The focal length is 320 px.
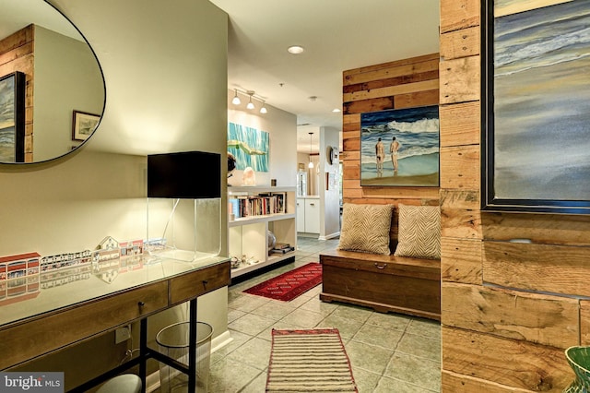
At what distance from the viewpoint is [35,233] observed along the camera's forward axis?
1425 millimetres

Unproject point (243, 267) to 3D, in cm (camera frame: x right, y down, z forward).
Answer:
(-69, 95, 424)

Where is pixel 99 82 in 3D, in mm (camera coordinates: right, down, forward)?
(-1035, -601, 1670)

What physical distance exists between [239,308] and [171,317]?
1.22m

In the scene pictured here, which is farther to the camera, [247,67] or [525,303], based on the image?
[247,67]

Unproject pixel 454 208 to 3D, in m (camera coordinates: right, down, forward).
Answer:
(0.56, 0.04, 1.12)

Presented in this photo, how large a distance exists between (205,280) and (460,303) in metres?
1.19

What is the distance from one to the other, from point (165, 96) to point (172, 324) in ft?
4.91

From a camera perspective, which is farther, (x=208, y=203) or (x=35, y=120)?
(x=208, y=203)

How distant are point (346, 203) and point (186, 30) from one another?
8.12ft

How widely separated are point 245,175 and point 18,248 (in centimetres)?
325

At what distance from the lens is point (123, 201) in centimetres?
180

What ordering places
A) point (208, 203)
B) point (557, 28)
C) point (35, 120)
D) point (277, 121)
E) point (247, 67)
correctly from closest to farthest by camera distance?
point (557, 28), point (35, 120), point (208, 203), point (247, 67), point (277, 121)

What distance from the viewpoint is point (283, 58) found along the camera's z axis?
3.44 meters

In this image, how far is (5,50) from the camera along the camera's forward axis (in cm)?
136

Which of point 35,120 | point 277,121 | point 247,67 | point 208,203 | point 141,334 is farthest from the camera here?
point 277,121

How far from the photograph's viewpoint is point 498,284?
1.06 metres

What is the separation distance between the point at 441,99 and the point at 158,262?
62.0 inches

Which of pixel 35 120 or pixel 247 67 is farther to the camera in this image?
pixel 247 67

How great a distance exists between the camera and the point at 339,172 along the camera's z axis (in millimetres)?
7969

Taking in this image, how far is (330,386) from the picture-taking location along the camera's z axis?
1.95m

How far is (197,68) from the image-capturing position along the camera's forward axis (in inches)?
90.5

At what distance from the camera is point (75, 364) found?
61.7 inches
